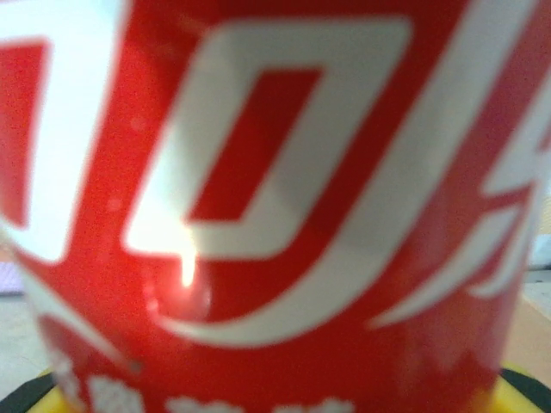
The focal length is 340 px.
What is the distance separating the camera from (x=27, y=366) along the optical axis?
46.7 cm

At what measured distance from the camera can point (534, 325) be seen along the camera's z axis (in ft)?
0.606

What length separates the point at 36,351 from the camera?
480mm

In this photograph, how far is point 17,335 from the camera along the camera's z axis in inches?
19.55

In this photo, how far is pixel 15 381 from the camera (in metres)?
0.453

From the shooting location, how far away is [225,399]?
53mm

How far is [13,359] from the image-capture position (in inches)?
18.64

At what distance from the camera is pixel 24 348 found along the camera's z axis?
1.586 ft

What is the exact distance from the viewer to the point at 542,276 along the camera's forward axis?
547 mm
